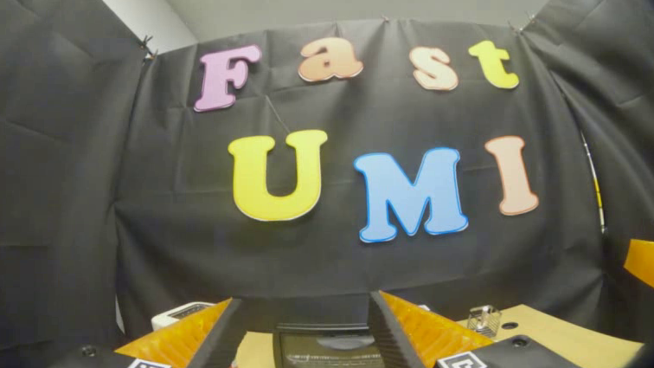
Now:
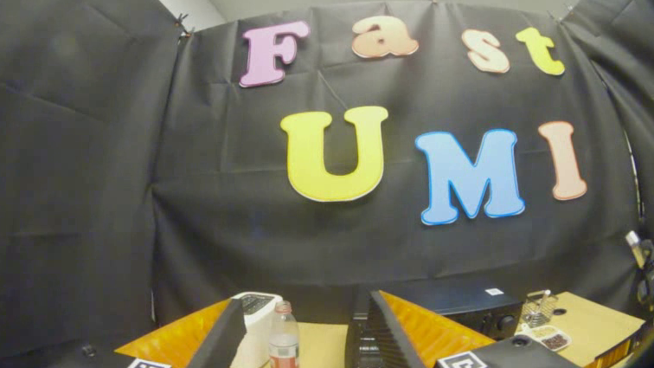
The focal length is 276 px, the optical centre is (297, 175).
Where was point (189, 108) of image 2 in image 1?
[148, 131]
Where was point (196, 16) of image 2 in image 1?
[162, 38]
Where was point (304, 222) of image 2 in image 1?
[250, 239]
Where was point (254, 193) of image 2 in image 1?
[205, 212]
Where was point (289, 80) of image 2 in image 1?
[239, 105]
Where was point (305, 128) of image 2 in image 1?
[250, 152]
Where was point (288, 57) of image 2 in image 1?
[239, 82]
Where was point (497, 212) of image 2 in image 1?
[438, 229]
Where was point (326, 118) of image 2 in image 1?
[269, 142]
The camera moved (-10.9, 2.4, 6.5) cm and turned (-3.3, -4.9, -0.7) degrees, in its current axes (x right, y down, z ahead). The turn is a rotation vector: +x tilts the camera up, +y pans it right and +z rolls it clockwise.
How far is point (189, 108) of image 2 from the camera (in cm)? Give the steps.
Same point in image 1: (148, 131)
Lens distortion: too large to triangulate
Estimated depth ≈ 104.2 cm
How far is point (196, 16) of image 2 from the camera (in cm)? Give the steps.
Same point in image 1: (162, 38)
Lens distortion: too large to triangulate
Estimated depth ≈ 205.9 cm
